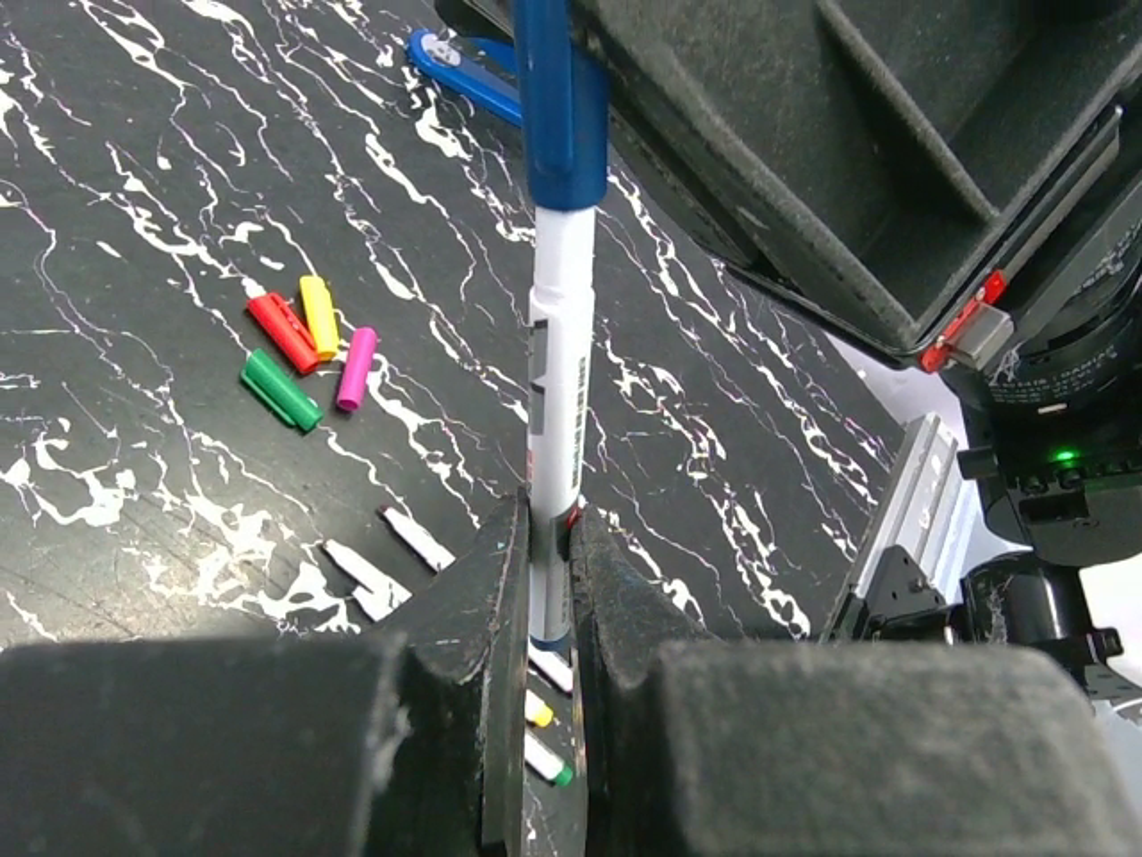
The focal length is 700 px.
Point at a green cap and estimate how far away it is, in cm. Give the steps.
Pixel: (272, 384)
Edges: (248, 361), (313, 425)
Apparent size = √((313 - 248)² + (425 - 361)²) = 91 px
True size ≈ 4.0 cm
Distance = focal length · true size / apparent size = 700 · 4.0 / 91 = 30.8 cm
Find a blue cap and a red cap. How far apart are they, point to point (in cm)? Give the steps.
Blue cap: pixel (561, 81), depth ≈ 8.1 cm
Red cap: pixel (272, 311), depth ≈ 32.3 cm
Gap across the image ≈ 13.4 cm
Depth gap = 32.3 - 8.1 = 24.2 cm
Total distance = √(gap across the image² + depth gap²) = √(13.4² + 24.2²) = 27.7 cm
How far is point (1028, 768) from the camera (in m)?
0.03
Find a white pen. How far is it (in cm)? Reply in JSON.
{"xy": [541, 759], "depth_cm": 30.8}
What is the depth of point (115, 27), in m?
0.35
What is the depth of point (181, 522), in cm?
27.5
